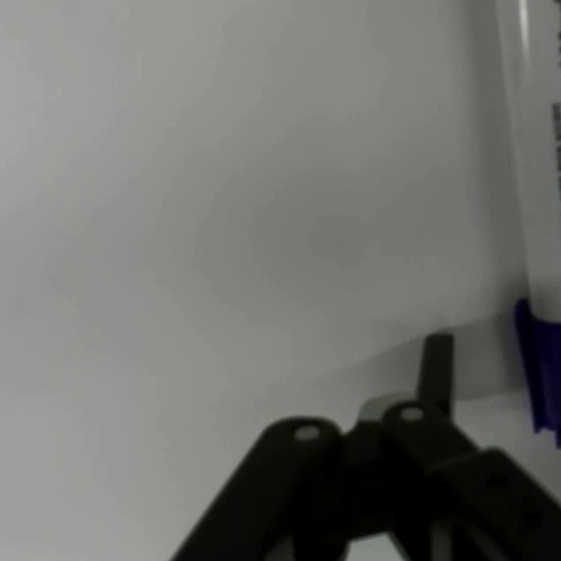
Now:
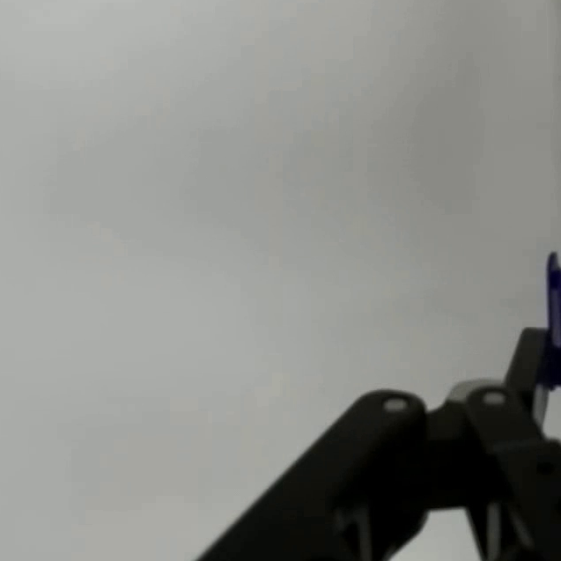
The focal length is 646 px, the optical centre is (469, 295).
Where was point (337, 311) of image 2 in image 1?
out of view
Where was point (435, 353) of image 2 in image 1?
out of view
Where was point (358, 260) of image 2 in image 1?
out of view
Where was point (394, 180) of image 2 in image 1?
hidden
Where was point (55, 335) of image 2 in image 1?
out of view
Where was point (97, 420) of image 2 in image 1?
out of view
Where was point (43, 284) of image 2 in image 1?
out of view
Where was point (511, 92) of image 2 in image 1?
hidden
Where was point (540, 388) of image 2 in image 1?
on the gripper
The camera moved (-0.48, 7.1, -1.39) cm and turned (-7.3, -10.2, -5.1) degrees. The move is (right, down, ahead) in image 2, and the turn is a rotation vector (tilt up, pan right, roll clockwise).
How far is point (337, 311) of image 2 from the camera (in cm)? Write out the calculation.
Same point in image 1: out of view, so can't triangulate
Depth by eye ≈ 25.3 cm
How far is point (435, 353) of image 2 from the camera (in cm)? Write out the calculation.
Same point in image 1: out of view, so can't triangulate
Depth by eye ≈ 25.5 cm
